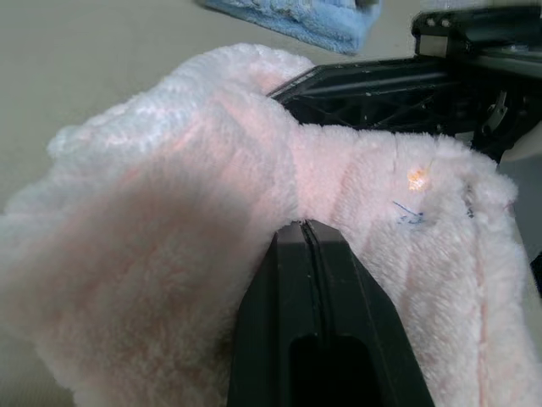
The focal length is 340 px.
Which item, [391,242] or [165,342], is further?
[391,242]

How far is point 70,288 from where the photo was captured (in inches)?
2.51

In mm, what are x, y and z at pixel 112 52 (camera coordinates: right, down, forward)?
(-92, -88, 190)

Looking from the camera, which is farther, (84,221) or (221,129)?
(221,129)

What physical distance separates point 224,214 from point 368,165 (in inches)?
1.91

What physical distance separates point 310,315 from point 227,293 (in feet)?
0.070

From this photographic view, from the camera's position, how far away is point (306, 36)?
27.9 cm

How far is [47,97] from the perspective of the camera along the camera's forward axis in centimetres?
14.9

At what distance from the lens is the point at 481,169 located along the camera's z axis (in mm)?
106

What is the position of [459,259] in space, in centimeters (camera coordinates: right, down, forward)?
(4.5, 1.3, 7.9)

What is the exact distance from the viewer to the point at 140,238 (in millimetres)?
70

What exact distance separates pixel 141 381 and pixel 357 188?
7.3 cm

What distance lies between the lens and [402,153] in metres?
0.106

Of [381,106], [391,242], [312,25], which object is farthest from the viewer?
[312,25]

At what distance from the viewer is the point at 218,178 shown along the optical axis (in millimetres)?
81

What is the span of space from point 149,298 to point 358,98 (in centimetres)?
9.1

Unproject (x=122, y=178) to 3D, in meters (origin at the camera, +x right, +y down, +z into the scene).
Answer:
(-0.031, -0.006, 0.070)

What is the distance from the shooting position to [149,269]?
6.9cm

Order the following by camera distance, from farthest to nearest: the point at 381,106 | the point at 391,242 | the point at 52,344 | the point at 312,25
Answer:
the point at 312,25 > the point at 381,106 > the point at 391,242 > the point at 52,344

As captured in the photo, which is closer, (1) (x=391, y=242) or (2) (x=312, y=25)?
(1) (x=391, y=242)

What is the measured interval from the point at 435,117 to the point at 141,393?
4.89 inches

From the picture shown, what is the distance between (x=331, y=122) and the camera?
120mm

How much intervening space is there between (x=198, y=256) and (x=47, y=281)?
0.029 meters
